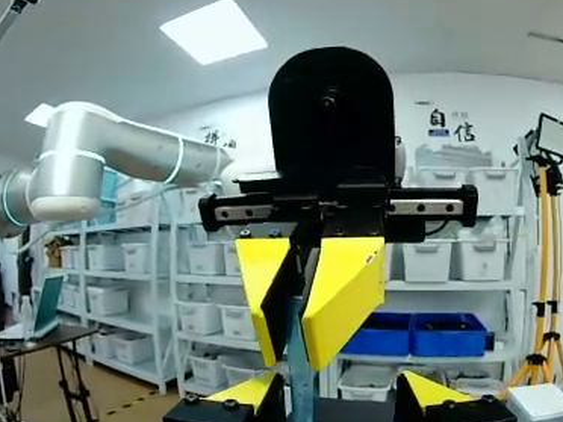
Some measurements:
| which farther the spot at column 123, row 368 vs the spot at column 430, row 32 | The spot at column 123, row 368. |
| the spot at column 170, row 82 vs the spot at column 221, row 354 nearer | The spot at column 221, row 354. |
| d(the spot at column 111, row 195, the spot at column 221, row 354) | 2.31 m. |
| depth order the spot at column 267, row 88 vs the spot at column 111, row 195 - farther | The spot at column 111, row 195. |
